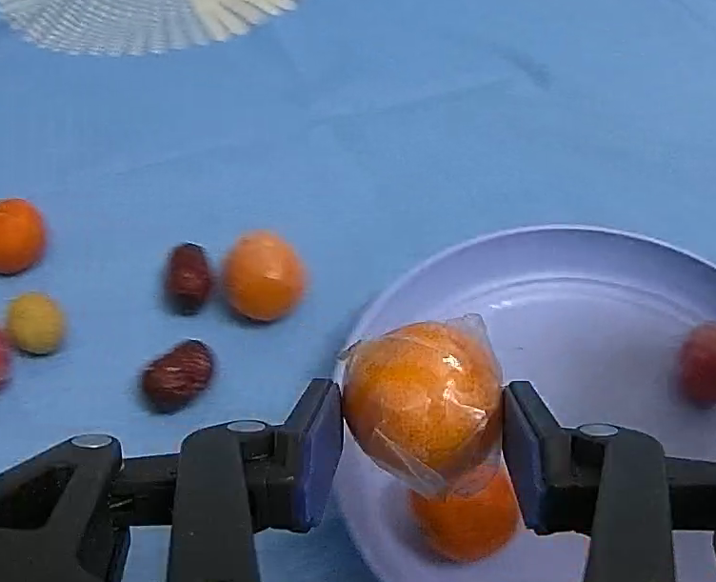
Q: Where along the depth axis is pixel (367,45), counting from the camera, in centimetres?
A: approx. 44.1 centimetres
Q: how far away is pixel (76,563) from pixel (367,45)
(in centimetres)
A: approx. 42.0 centimetres
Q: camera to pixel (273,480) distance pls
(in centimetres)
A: approx. 10.2 centimetres
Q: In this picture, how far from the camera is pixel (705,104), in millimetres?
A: approx. 408 millimetres
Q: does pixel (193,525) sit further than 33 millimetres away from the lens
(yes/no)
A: yes
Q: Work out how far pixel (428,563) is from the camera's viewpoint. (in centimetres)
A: approx. 22.4 centimetres
